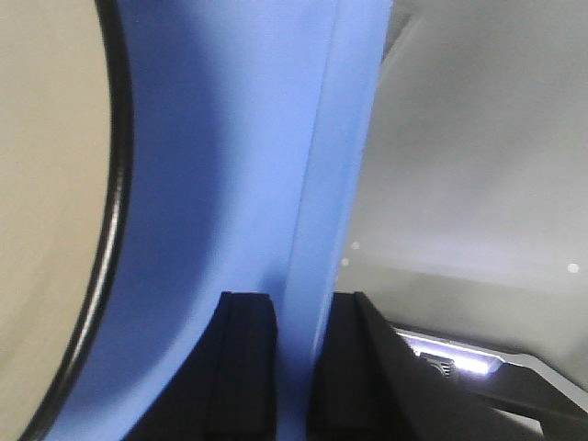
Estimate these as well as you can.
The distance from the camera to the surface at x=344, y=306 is 10.4 centimeters.
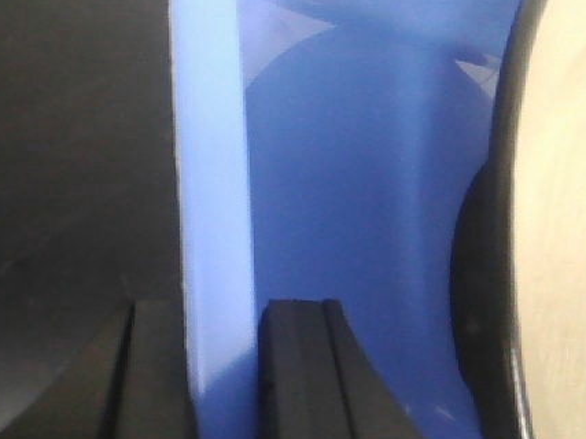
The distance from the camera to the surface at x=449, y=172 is 21.4 centimeters.
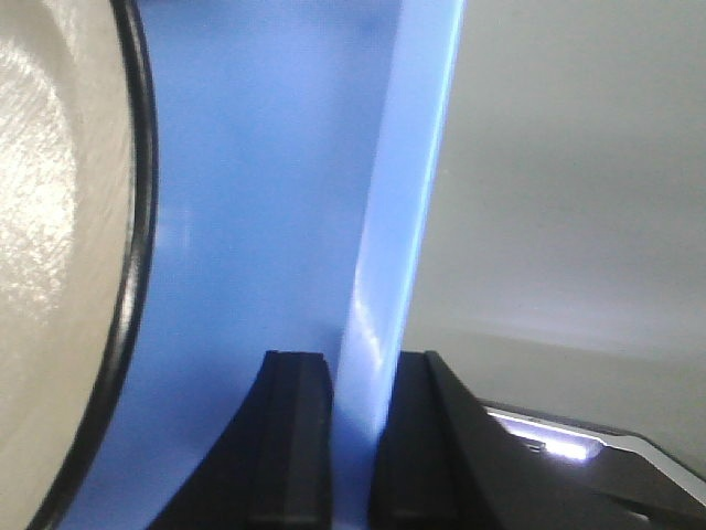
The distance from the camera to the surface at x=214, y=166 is 17.6 centimeters.
